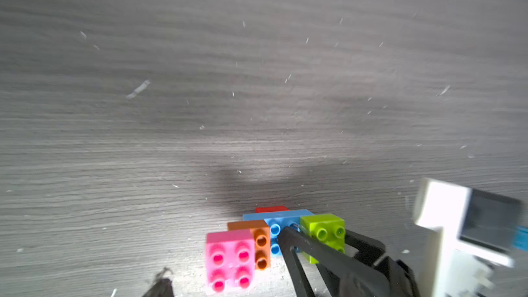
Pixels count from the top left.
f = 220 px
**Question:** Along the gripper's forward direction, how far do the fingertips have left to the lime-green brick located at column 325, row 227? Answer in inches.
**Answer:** 2.8 inches

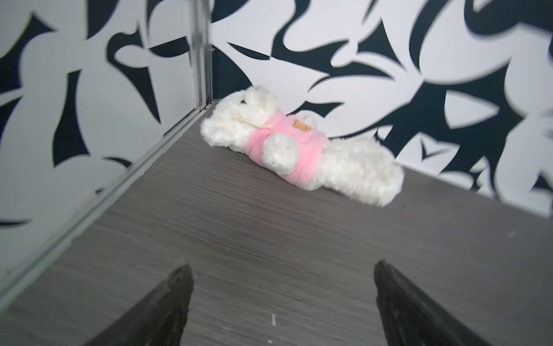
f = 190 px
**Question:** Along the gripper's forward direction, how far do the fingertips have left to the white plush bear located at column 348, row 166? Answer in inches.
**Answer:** 6.9 inches

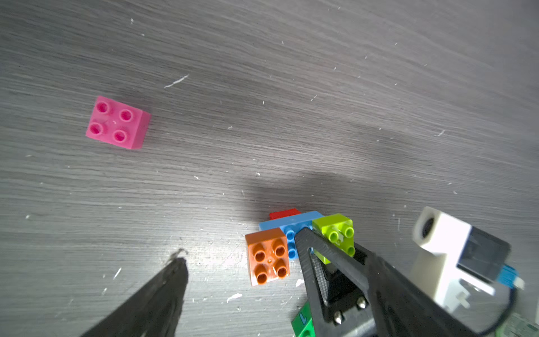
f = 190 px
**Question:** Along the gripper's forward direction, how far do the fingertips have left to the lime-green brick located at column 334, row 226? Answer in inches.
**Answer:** 2.4 inches

